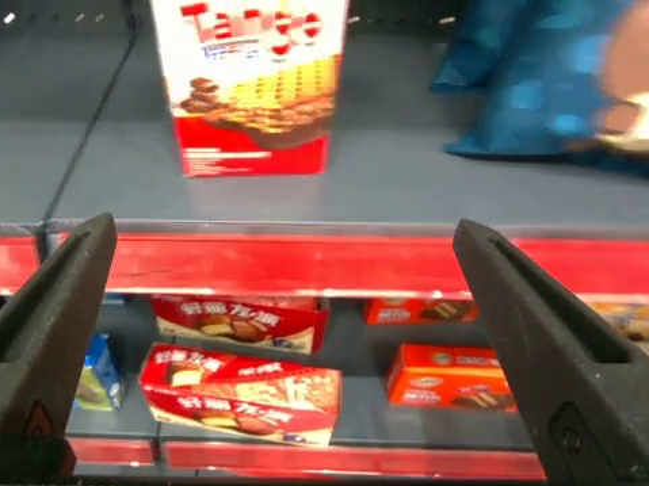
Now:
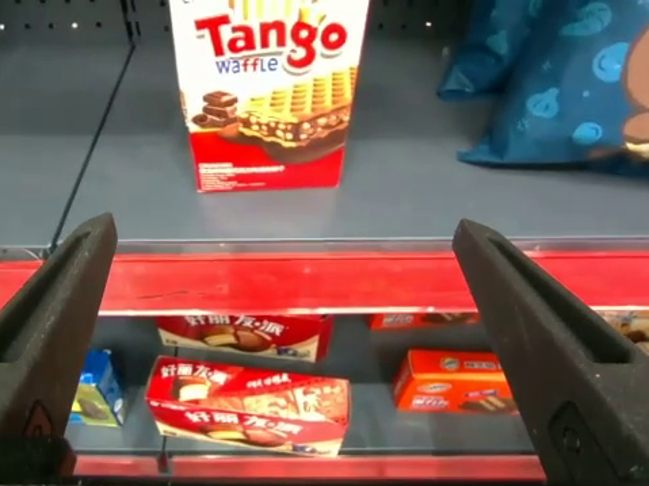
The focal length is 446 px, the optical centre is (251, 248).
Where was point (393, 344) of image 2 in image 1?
[388, 338]
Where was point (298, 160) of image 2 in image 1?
[283, 146]
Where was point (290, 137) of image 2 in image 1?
[273, 123]
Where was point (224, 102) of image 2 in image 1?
[206, 88]
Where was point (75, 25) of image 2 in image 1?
[81, 16]
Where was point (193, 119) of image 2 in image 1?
[180, 105]
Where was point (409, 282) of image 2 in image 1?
[387, 267]
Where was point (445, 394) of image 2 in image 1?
[437, 389]
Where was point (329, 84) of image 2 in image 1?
[312, 72]
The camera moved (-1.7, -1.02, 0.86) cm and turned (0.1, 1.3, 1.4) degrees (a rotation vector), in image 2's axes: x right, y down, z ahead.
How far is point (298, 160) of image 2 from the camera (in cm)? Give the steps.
Match in image 1: (283, 146)
Lens distortion: small
With the camera's turn undone = (283, 146) rotated by (-0.1, -1.3, -1.4) degrees = (270, 146)
Shift in x = 270 - 298 = -28 px
Pixels from centre = 270 - 251 = 19 px
Depth = (focal length * move right - pixels from centre * move ahead) / shift = (446 * (-1.7) - 19 * 0.86) / (-28) = (-758.2 - 16.34) / (-28) = -774.54 / (-28) = 27.7 cm
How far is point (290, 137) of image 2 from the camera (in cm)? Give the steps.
Match in image 1: (273, 123)
Lens distortion: small
With the camera's turn undone = (273, 123) rotated by (-0.1, -1.3, -1.4) degrees = (260, 124)
Shift in x = 260 - 290 = -30 px
Pixels from centre = 260 - 251 = 9 px
Depth = (focal length * move right - pixels from centre * move ahead) / shift = (446 * (-1.7) - 9 * 0.86) / (-30) = (-758.2 - 7.74) / (-30) = -765.94 / (-30) = 25.5 cm
